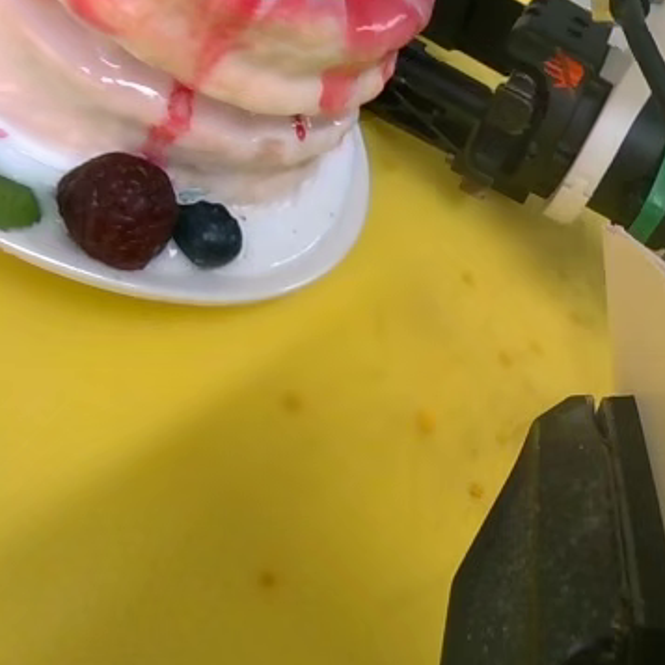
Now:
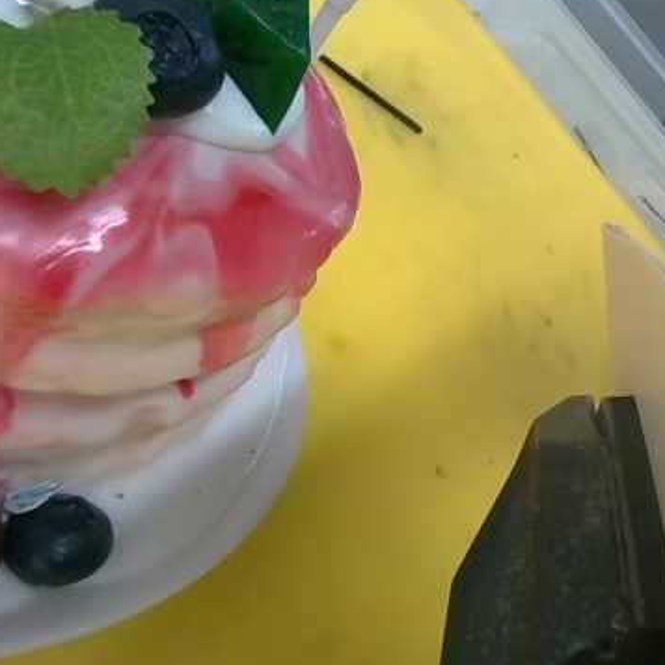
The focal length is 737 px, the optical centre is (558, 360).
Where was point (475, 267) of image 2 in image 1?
hidden
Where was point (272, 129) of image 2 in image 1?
out of view
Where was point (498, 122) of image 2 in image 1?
hidden
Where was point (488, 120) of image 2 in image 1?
hidden
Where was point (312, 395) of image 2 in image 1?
[372, 193]
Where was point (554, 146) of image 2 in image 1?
hidden
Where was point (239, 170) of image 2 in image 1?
out of view
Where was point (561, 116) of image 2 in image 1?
hidden
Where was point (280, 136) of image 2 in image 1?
out of view
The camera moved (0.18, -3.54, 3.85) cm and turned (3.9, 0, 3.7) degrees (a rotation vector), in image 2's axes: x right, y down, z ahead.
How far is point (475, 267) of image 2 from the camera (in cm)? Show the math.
In image 1: hidden, so can't triangulate
Depth ~ 24.1 cm
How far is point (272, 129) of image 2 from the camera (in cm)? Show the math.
In image 1: out of view, so can't triangulate
Depth ~ 9.4 cm
